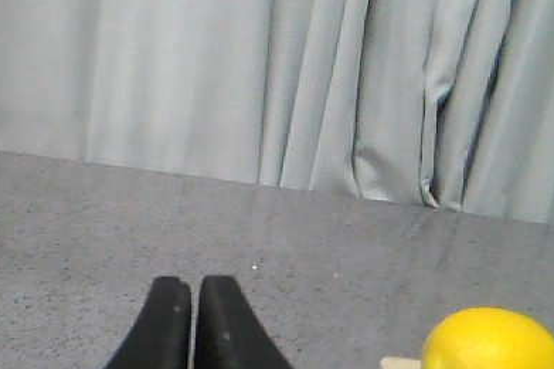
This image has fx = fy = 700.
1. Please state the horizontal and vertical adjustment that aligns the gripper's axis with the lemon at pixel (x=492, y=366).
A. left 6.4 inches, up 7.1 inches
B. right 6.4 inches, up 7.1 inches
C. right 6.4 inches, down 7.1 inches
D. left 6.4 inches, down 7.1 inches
C
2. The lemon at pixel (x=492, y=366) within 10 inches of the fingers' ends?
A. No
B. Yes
A
